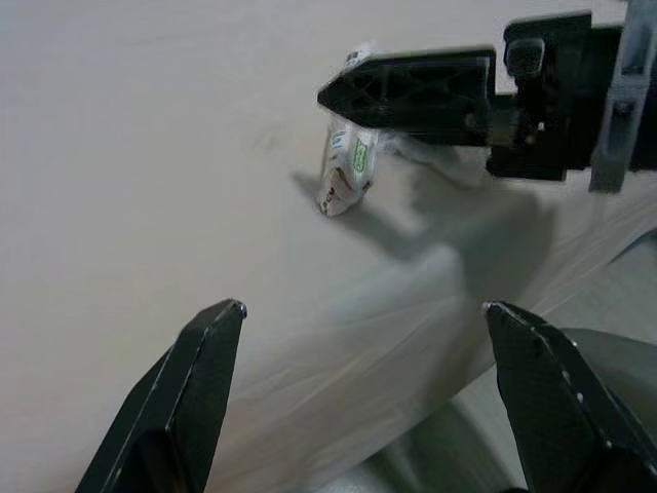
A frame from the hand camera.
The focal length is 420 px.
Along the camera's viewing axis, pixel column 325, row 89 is 16.9 cm out.
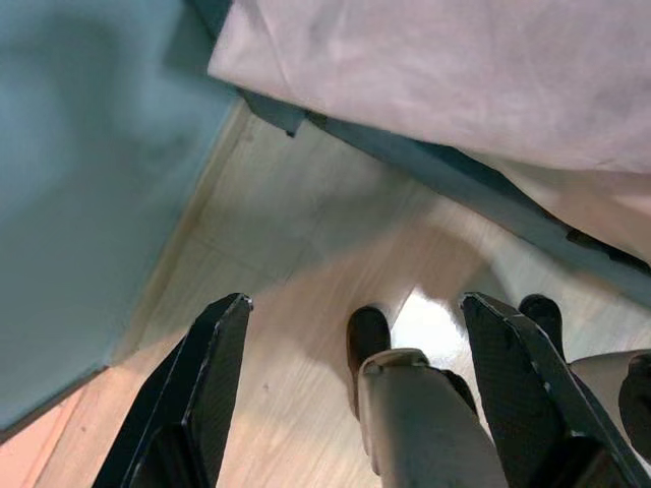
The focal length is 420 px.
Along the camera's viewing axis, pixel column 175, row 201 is 57.7 cm out.
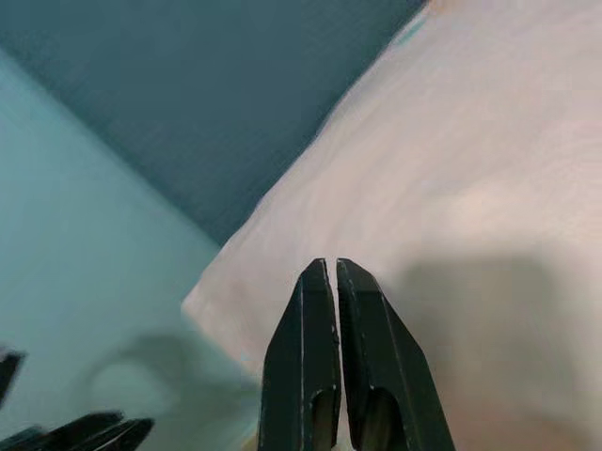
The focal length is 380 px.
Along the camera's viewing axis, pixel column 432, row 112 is 17.3 cm out.
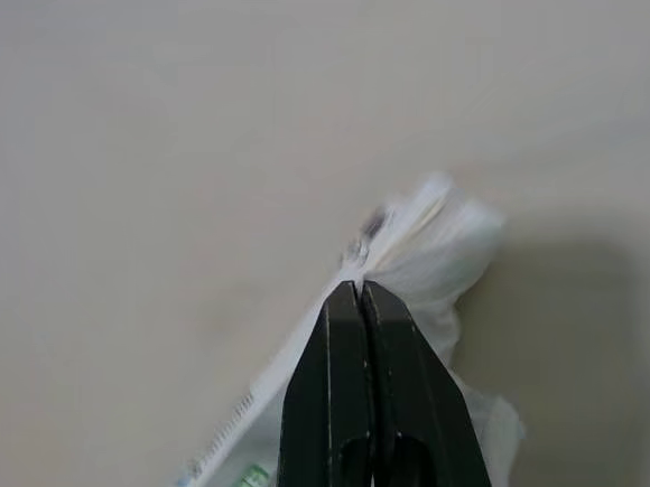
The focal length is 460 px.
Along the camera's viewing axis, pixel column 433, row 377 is 7.2 cm out.
